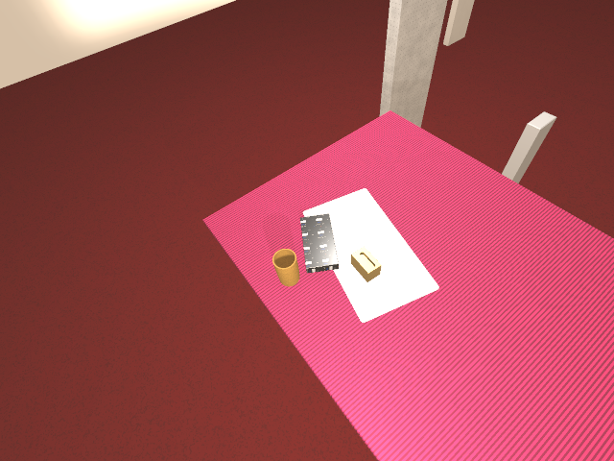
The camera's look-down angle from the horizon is 53 degrees.
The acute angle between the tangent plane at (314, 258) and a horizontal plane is 0 degrees.
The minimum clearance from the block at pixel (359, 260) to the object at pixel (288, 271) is 16.3 centimetres.
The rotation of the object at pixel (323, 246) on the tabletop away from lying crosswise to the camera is 84 degrees.
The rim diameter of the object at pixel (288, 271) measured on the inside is 6.2 centimetres.
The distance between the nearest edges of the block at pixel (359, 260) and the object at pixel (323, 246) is 4.1 centimetres.
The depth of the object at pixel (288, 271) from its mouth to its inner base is 10.6 centimetres.
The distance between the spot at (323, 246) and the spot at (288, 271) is 16.9 centimetres.
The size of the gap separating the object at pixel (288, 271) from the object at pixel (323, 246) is 2.1 centimetres.
